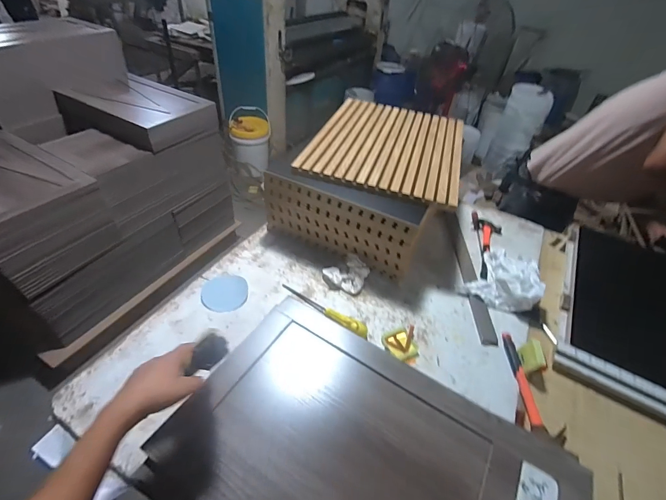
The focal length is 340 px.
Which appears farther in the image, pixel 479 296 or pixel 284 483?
pixel 479 296

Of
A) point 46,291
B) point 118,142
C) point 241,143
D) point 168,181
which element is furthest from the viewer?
point 241,143

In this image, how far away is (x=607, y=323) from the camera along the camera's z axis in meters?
1.452

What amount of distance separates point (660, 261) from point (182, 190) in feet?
6.533

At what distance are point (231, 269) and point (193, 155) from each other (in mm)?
969

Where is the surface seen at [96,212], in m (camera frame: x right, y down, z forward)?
(-0.918, -0.146, 1.307)

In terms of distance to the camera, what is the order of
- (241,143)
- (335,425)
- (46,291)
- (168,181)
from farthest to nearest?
(241,143) → (168,181) → (46,291) → (335,425)

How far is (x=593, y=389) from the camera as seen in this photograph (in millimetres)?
743

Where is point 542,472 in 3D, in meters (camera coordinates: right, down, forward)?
(0.349, 0.371, 0.562)

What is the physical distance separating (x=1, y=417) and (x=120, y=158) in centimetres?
112.9

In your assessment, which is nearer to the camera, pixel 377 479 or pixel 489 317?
pixel 377 479

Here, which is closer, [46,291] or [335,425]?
[335,425]

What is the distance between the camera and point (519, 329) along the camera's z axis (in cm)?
86.2

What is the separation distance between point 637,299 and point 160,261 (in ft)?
6.838

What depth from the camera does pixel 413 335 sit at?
823 mm

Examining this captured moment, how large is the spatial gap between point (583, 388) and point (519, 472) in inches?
12.13

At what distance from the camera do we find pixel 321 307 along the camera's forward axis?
0.854 meters

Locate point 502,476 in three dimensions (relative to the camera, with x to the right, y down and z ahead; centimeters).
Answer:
(28.0, 37.3, 55.6)

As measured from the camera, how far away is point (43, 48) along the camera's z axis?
1503mm

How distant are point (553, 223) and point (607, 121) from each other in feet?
1.388

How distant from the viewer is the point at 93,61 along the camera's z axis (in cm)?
166.7

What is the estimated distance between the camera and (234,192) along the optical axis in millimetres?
2430

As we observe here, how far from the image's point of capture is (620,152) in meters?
1.066
